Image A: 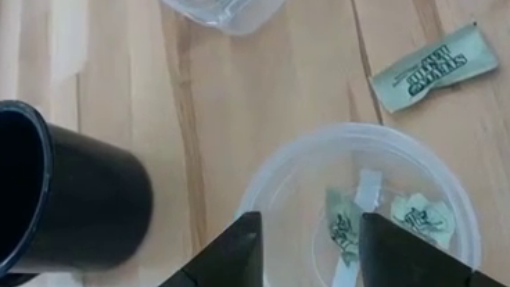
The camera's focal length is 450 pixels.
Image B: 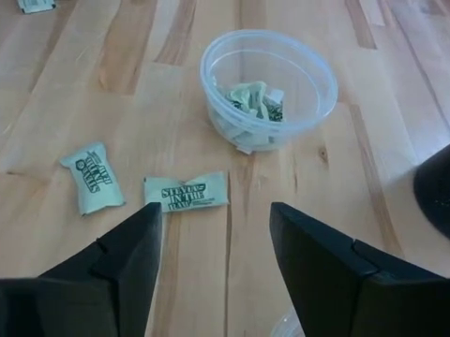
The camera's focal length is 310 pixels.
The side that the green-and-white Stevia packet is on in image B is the left.
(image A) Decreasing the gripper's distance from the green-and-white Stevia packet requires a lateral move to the right.
